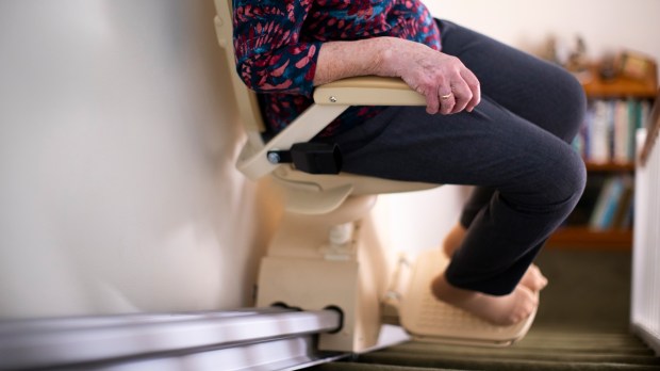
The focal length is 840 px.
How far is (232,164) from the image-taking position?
172 cm

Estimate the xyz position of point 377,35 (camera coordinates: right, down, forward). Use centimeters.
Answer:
(8, -25, 138)

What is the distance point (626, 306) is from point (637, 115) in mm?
827

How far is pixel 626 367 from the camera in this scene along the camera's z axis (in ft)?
5.06

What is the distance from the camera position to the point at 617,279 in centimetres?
350

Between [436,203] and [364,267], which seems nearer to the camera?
[364,267]

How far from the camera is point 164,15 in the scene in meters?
1.42

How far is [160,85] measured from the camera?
1.41 metres

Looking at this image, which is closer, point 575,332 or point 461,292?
point 461,292

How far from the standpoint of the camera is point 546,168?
1430mm

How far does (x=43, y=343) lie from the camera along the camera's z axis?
0.82m

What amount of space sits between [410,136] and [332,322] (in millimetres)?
482

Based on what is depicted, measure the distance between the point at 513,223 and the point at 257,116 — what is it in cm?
51

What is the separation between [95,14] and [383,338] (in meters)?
1.32

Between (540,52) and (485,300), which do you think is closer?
(485,300)

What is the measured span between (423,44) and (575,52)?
2.43 metres

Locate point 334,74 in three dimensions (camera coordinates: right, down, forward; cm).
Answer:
(1, -17, 129)

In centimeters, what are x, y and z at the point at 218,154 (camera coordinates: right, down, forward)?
(-22, -6, 165)

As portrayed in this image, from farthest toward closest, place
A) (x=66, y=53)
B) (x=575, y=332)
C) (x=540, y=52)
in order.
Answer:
(x=540, y=52)
(x=575, y=332)
(x=66, y=53)

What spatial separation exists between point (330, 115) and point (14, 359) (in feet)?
2.34

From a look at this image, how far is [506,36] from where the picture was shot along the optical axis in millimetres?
3605

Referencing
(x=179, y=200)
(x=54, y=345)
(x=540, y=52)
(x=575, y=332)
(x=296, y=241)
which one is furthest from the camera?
(x=540, y=52)

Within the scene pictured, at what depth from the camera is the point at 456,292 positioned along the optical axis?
190 cm
